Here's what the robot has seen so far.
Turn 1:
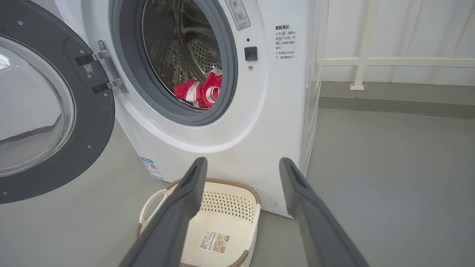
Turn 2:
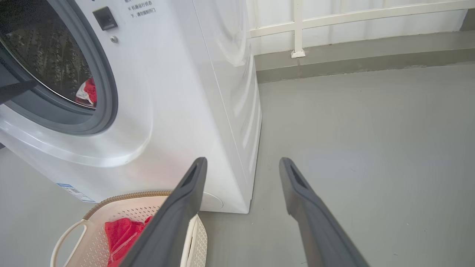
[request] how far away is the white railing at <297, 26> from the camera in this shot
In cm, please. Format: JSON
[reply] {"estimate_cm": 82.0}
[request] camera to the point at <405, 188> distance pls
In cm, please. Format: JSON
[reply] {"estimate_cm": 40.7}
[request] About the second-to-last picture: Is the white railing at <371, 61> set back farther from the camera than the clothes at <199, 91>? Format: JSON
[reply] {"estimate": true}
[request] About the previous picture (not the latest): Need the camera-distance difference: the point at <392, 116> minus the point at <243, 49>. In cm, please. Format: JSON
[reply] {"estimate_cm": 52.3}
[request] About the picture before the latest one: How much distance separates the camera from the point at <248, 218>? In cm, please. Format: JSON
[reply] {"estimate_cm": 51.9}
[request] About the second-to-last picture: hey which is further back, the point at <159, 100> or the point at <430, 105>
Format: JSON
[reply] {"estimate": "point at <430, 105>"}
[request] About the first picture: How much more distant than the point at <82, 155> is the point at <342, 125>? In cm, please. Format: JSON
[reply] {"estimate_cm": 36.3}
